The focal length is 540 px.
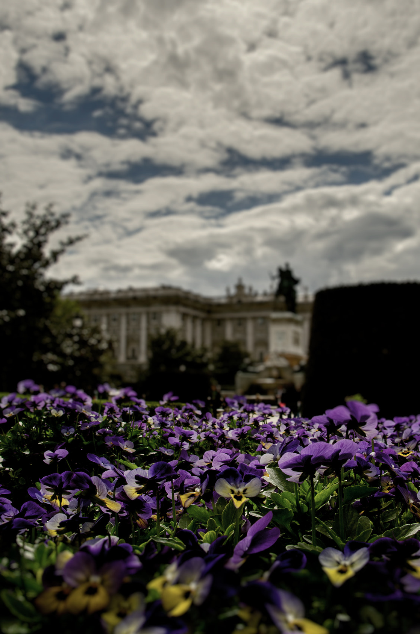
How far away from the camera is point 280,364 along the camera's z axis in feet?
101

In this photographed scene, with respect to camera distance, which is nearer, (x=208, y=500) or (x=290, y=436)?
(x=208, y=500)

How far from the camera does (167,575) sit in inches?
58.1

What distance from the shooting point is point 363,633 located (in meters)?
1.35

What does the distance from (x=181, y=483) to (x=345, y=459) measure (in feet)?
2.40

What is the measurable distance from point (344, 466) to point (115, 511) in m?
1.08

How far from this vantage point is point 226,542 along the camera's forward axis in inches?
78.0

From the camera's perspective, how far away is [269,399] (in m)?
10.3

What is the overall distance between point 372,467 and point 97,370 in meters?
19.5

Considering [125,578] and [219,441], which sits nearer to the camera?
[125,578]

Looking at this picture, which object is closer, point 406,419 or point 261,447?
point 261,447

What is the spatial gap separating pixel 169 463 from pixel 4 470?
1.80m

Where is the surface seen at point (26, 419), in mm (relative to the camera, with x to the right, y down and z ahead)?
(-1403, 783, 4209)

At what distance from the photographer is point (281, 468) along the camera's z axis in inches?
78.4

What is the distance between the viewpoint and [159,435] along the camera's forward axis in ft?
12.3

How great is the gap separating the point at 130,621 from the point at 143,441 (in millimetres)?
2334

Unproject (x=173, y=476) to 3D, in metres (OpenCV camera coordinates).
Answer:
(-0.15, 0.67, 2.31)

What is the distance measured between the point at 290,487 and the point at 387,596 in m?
1.06

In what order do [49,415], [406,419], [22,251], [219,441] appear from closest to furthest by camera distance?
[219,441]
[49,415]
[406,419]
[22,251]

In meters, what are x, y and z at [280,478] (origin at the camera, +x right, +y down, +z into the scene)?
(0.31, 0.71, 2.44)

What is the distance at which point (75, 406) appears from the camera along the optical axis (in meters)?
3.87

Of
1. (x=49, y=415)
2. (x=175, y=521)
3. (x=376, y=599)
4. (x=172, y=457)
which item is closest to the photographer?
(x=376, y=599)

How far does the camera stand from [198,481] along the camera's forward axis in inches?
93.5
